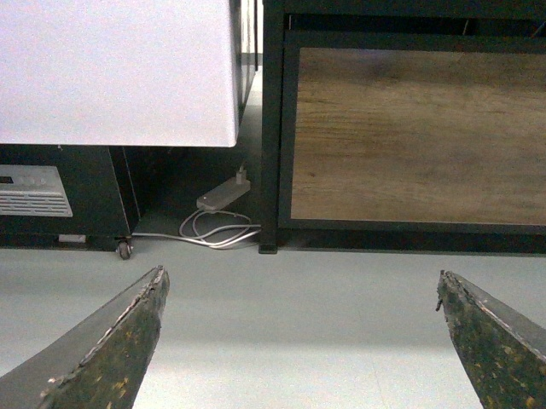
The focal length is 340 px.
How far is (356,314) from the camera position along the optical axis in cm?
79.4

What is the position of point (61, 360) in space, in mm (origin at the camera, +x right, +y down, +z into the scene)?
(-39, 28, 63)

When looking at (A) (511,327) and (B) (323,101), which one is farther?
(B) (323,101)

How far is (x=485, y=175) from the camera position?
2.714 ft

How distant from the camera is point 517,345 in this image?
0.232 feet

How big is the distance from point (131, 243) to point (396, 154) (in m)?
0.753

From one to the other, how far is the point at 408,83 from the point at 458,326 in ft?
2.379

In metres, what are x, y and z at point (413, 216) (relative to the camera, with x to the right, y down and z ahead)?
(0.370, 0.020, 0.892)

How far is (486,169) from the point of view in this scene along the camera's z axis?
818 millimetres

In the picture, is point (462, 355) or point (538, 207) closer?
point (462, 355)

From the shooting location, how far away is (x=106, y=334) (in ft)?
0.228

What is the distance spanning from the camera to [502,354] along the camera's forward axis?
0.247 ft

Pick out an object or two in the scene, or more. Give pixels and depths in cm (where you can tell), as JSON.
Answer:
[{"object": "shelf leg", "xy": [271, 128], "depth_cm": 74.1}, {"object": "plug", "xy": [241, 177]}]

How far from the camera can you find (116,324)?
73 mm

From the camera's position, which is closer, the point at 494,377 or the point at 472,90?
the point at 494,377

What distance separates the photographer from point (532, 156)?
801 mm

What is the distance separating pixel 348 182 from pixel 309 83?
0.261m

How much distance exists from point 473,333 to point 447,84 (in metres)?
0.761
